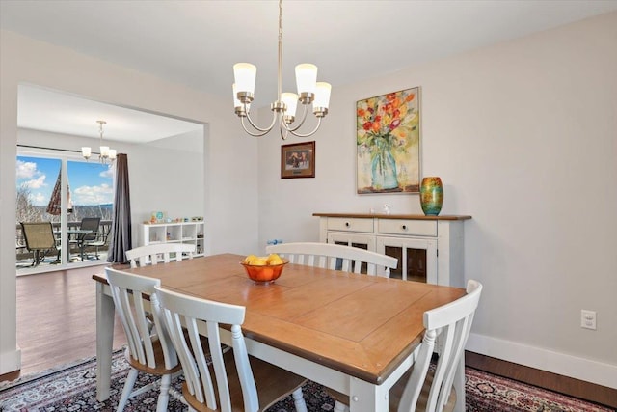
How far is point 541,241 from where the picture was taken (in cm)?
223

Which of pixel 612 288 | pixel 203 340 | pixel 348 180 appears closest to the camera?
pixel 203 340

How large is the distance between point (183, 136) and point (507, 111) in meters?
5.37

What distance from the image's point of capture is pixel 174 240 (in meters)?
6.38

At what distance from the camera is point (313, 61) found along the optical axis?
267 cm

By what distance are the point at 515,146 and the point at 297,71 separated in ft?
5.76

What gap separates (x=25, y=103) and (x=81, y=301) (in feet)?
8.11

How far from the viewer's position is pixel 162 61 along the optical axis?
269 cm

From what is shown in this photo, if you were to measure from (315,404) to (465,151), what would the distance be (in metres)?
2.08

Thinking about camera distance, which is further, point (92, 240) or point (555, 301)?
point (92, 240)

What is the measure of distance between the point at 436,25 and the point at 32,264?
22.1 ft

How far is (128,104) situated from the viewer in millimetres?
2854

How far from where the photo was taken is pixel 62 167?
571cm

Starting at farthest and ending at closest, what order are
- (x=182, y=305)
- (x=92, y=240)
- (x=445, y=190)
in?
1. (x=92, y=240)
2. (x=445, y=190)
3. (x=182, y=305)

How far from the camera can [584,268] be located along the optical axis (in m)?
2.09

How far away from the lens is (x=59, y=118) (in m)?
4.52

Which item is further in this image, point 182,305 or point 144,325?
point 144,325

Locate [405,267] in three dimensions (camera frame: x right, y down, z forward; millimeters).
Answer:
(729, 465, 2418)

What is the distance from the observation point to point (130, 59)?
104 inches

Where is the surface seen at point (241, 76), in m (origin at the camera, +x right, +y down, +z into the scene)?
(-0.30, -0.59, 1.46)

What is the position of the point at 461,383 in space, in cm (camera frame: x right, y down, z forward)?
(62, 73, 131)

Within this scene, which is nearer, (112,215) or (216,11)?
(216,11)

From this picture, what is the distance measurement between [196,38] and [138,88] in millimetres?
963
